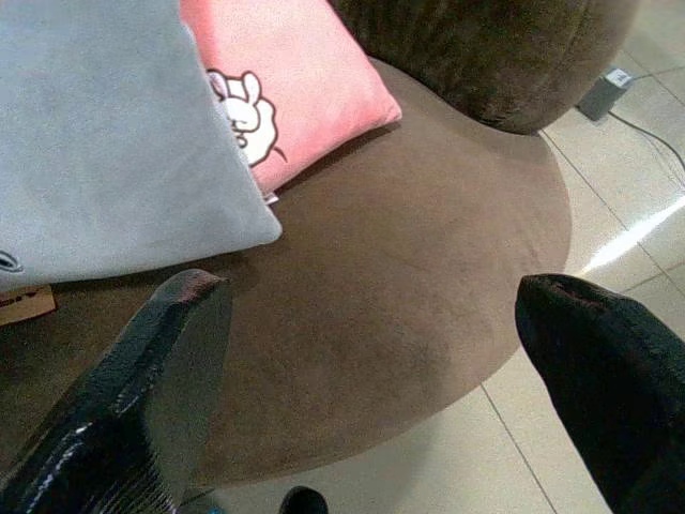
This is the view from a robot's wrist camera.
### For pixel (567, 244) and pixel (362, 442), which is farther from the camera?
pixel (567, 244)

### Give me the range from the camera to pixel (622, 381). (Unit: centimetres)
around 6.8 cm

### How far do you reckon pixel (567, 244) is from pixel (238, 21), in centimetres?
around 41.5 cm

### I'm wondering how far pixel (362, 442) is from pixel (622, 381). (Unit: centimetres)
around 33.2 cm

### how far between pixel (360, 348) and pixel (88, 244)
(Unit: centimetres)
around 21.3 cm

### Pixel (498, 301) is how far from the camera, in centimetres?
around 41.9 cm

### For this image, determine the depth of pixel (238, 21). (Unit: centimetres)
around 32.7 cm

